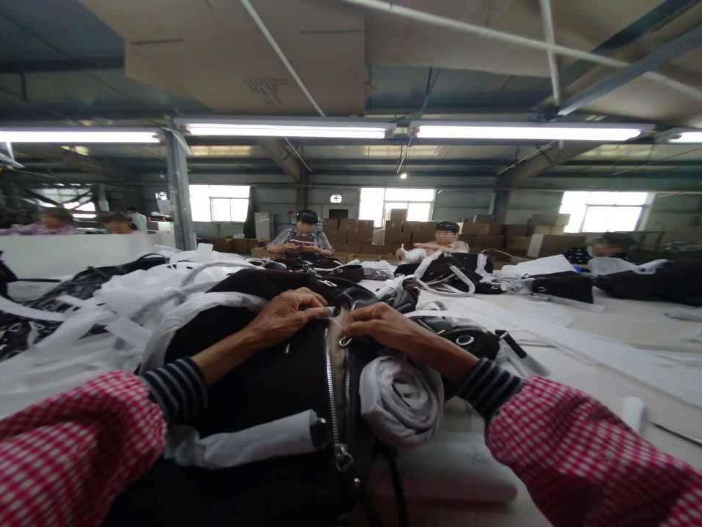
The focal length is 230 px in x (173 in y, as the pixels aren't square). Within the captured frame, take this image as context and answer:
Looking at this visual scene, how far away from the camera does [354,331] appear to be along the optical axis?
0.987ft

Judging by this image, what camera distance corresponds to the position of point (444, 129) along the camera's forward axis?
1202 millimetres

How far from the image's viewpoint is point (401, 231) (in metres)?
5.966

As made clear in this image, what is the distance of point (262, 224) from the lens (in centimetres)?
681.3

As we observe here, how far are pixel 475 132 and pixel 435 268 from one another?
106.4 centimetres

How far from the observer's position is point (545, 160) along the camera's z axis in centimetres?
474.2

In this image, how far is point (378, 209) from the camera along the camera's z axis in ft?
20.598

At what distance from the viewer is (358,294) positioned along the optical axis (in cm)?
45.9

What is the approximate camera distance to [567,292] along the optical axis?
104.4 cm

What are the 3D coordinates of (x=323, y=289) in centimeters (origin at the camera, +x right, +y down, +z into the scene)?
(-4.9, 5.8, 39.4)

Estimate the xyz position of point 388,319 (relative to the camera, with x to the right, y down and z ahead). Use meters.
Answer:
(0.046, 0.093, 0.292)

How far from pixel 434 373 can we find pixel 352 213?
19.946 feet

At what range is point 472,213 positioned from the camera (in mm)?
6950

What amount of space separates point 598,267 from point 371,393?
220.5 centimetres

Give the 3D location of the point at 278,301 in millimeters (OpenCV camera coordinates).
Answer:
(-98, 67, 306)

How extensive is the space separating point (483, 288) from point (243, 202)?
27.559 ft

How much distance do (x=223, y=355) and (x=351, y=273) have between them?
0.925 metres
